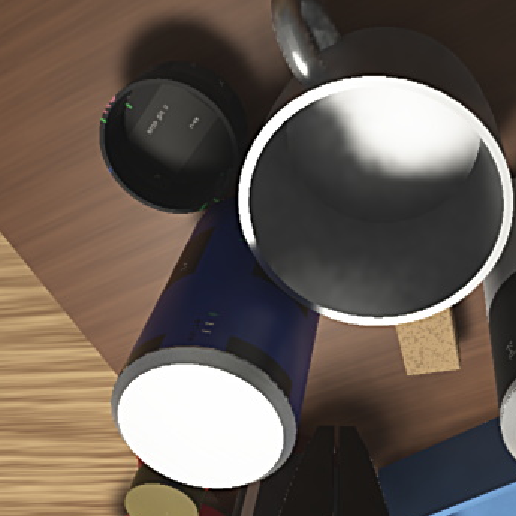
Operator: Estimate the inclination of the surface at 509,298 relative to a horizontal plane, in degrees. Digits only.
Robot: 90
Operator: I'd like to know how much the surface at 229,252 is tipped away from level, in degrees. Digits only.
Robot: 90
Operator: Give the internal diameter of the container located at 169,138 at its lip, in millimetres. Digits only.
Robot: 53
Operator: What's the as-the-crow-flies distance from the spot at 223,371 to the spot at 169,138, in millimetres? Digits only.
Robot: 129
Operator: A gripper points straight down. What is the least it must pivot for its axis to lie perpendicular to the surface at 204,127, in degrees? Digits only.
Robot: 0
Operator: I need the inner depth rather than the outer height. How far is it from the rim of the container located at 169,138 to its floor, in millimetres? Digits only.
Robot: 23
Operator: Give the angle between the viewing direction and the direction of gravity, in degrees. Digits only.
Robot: 33
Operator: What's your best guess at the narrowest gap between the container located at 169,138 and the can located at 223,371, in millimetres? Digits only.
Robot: 7
